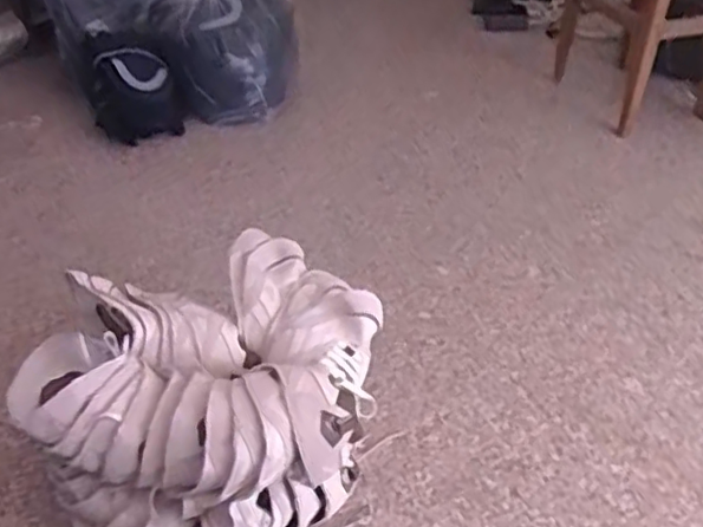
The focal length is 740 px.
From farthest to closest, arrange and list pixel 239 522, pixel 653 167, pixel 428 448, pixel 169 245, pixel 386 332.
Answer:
pixel 653 167, pixel 169 245, pixel 386 332, pixel 428 448, pixel 239 522

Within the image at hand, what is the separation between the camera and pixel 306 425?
2.614 feet

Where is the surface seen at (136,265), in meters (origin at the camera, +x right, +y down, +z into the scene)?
(-0.384, 0.003, 1.296)

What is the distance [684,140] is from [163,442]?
1.35 metres

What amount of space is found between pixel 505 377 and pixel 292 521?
413 millimetres

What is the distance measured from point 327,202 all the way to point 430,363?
0.42 m

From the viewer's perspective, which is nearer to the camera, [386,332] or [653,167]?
[386,332]

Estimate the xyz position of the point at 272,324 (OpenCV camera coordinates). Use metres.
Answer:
(-0.100, 0.077, 0.922)

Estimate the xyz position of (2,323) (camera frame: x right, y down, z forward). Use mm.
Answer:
(-616, 105, 1263)

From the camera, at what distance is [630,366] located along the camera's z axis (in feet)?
3.86

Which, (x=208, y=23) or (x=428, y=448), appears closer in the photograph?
(x=428, y=448)

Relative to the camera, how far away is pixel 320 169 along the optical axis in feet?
4.80

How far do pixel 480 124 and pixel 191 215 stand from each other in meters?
0.70

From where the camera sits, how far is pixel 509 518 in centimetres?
98.2

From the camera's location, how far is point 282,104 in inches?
62.64

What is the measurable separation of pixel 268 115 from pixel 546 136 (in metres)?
0.64

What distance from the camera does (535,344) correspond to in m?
1.20

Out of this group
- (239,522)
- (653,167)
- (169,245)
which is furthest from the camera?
(653,167)

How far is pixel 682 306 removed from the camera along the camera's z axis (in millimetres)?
1275

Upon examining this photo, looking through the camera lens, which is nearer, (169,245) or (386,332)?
(386,332)

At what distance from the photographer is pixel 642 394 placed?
1.14 metres

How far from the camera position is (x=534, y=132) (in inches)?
68.08

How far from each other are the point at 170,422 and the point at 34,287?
0.61 m
